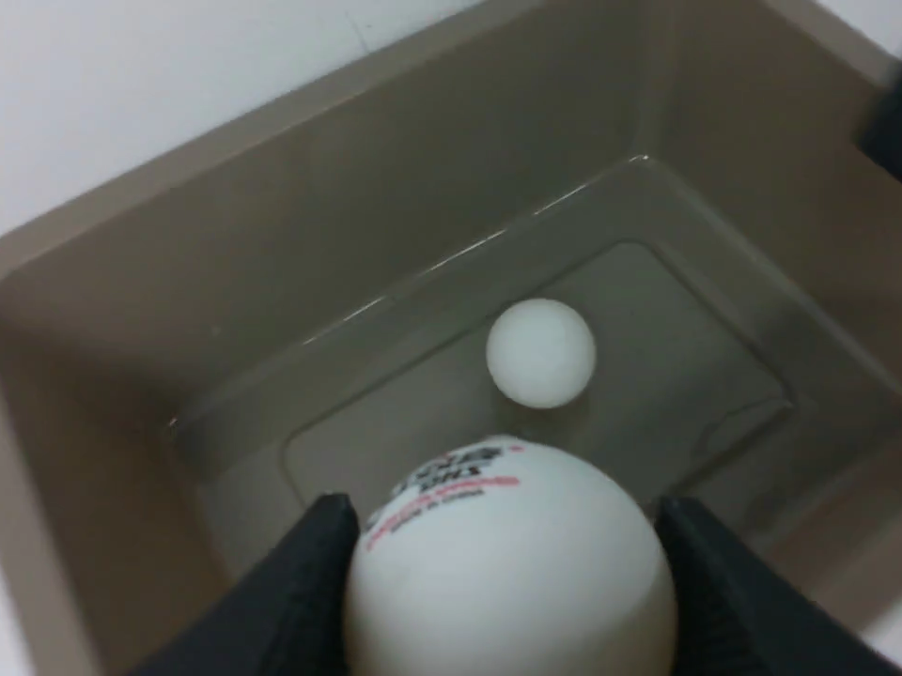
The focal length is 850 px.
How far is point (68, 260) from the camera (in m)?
0.265
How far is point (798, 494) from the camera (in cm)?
30.7
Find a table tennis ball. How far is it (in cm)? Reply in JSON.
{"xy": [512, 585], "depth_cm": 8.8}
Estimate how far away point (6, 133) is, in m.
0.251
